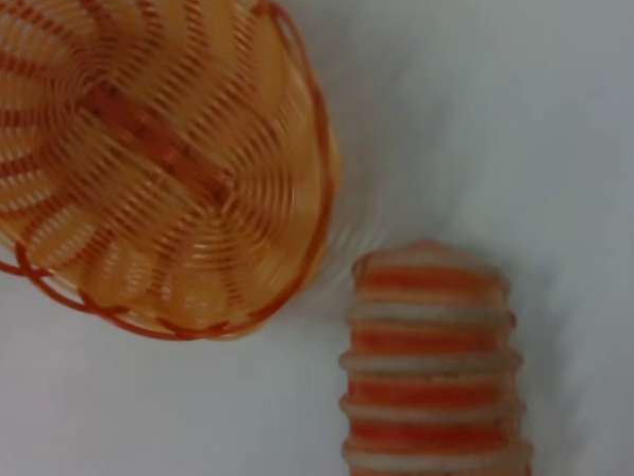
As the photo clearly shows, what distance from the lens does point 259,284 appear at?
236 millimetres

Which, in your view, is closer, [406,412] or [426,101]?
[406,412]

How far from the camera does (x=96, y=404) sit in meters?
0.268

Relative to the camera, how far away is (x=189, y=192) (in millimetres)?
258

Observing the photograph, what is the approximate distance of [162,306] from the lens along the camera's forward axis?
24.0cm

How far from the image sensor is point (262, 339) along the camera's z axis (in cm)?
25.5

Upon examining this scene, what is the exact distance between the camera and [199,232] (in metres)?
0.255

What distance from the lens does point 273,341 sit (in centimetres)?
25.4

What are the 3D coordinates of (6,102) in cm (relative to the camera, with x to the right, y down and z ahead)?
(-12.2, -5.3, 25.9)

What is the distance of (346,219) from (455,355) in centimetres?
7.4

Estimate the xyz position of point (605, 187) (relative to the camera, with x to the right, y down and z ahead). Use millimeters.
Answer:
(104, -18, 233)

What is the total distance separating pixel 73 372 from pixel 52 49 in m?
0.133

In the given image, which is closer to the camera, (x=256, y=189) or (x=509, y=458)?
(x=509, y=458)

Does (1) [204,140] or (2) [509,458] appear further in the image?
(1) [204,140]

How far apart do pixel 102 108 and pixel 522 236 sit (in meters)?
0.176

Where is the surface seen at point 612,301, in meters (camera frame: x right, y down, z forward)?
(0.104, 0.023, 0.227)

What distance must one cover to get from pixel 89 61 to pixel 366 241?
13.7 centimetres

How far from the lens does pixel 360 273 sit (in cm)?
23.3

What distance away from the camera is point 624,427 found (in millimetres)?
221

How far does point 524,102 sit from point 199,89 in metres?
0.127

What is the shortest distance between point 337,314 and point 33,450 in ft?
0.460
